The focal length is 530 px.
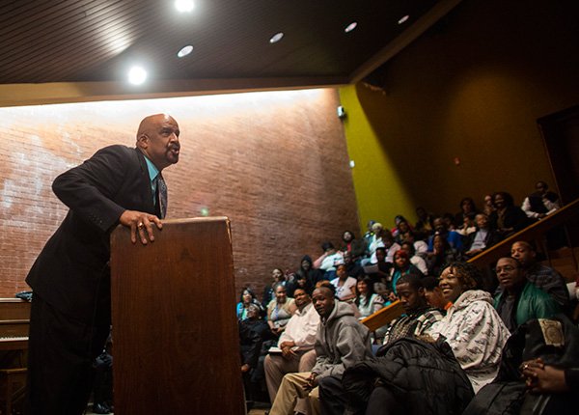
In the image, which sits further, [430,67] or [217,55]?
[430,67]

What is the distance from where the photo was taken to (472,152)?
9859mm

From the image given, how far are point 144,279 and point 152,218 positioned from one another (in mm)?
177

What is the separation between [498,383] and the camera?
93.4 inches

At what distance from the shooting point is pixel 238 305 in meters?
8.26

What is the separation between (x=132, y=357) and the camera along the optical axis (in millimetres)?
1400

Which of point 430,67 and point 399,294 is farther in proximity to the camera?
point 430,67

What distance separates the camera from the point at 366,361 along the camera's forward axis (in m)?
2.81

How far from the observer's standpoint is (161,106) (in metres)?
8.53

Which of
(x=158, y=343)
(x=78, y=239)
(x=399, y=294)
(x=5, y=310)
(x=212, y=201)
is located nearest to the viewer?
(x=158, y=343)

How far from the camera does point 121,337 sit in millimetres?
1410

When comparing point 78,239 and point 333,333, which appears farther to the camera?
point 333,333

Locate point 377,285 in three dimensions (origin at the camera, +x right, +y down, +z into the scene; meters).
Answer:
(1.15, 1.01, 6.92)

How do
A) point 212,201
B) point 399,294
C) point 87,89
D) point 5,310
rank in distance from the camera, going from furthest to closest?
point 212,201
point 87,89
point 5,310
point 399,294

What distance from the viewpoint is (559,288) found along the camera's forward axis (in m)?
3.74

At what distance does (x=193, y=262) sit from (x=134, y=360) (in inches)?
11.6

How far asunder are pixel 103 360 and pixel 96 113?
3.71m

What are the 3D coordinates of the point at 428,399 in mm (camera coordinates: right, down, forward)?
(652, 895, 2492)

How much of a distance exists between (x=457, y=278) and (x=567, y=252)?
3.34 m

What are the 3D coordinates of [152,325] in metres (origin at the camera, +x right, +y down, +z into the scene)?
(-0.37, 0.32, 1.43)

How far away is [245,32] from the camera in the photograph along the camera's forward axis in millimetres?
6879

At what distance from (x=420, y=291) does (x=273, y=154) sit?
6697 millimetres

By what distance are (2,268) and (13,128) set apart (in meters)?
1.77
